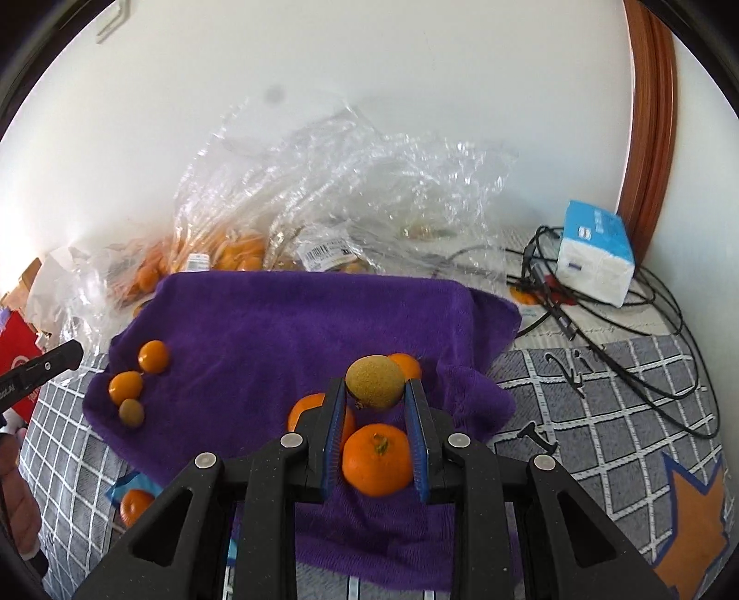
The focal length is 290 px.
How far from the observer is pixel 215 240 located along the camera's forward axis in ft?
1.03

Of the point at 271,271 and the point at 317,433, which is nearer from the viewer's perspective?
the point at 317,433

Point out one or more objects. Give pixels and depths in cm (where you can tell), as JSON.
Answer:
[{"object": "big tangerine", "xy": [377, 462], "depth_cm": 13.0}, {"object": "blue-white tissue pack", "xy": [596, 252], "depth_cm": 21.1}, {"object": "brownish fruit", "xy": [132, 412]}, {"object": "brownish-green round fruit", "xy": [373, 377], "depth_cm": 11.3}, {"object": "purple towel", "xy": [287, 323], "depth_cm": 24.9}]

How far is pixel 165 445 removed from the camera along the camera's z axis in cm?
16.5

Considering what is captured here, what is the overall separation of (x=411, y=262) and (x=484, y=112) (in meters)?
0.22

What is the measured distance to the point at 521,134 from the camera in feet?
0.90

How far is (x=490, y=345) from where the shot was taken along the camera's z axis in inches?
8.19

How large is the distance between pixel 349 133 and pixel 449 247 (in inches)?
6.82

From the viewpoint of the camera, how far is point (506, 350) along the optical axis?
0.21 metres

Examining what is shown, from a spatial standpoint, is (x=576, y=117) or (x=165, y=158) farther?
(x=165, y=158)

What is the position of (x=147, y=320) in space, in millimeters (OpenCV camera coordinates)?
(-252, 7, 240)

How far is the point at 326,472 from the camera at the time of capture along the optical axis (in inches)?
2.71

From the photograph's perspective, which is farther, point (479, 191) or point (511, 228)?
point (511, 228)

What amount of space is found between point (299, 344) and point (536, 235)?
299mm

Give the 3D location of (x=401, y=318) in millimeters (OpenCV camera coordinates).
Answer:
(21, 3, 228)

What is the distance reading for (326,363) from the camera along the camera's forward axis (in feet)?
0.70

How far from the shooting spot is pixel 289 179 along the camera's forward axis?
11.82 inches

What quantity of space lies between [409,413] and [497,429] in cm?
7.7
